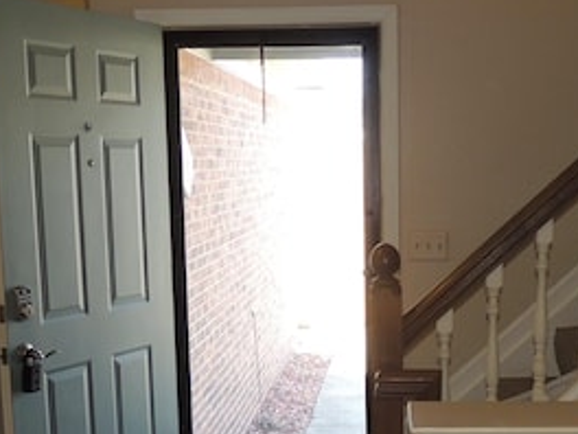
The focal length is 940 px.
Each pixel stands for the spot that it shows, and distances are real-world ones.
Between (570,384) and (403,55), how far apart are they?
4.93 feet

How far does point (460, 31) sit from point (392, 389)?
1741 mm

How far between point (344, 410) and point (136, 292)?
1.11 meters

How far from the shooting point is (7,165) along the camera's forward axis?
310cm

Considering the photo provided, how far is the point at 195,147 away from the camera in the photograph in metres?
4.06

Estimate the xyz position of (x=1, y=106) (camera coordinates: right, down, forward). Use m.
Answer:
(-0.90, -0.34, 3.09)

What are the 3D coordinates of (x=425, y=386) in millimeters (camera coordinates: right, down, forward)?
(362, 448, 2427)

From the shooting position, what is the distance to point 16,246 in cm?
312

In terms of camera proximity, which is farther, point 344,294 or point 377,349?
point 344,294

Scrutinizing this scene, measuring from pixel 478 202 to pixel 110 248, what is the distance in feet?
4.67

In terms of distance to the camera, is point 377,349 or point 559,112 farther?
point 559,112

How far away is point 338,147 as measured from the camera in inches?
156

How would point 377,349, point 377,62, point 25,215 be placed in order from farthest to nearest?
point 377,62
point 25,215
point 377,349

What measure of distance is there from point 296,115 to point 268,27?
0.43 meters

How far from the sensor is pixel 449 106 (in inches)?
145

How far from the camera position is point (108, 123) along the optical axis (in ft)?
11.5

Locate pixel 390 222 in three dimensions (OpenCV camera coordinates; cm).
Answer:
(41, 2, 371)

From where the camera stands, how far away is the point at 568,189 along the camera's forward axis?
8.46ft

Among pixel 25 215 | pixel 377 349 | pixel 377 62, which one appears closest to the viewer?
pixel 377 349

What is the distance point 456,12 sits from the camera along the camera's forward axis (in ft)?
12.0

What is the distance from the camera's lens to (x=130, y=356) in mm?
3601

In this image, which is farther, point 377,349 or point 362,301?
point 362,301

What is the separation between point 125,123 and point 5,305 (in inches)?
33.9
